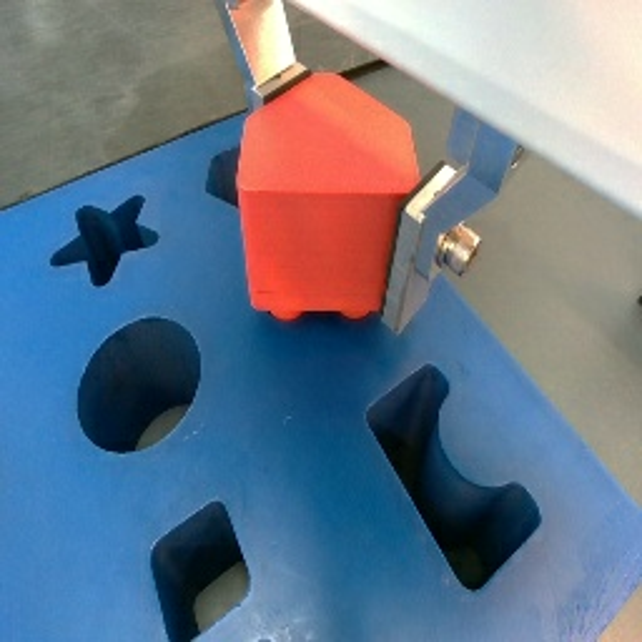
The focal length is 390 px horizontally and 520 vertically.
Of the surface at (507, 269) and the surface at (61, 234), the surface at (61, 234) is higher.
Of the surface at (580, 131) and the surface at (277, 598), the surface at (277, 598) is lower.
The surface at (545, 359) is 0.000 meters above the tabletop.
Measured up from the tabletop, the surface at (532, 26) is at 0.135 meters.
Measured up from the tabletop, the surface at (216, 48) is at 0.026 meters.
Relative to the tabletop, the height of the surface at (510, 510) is 0.035 meters.
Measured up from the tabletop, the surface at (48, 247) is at 0.040 meters.
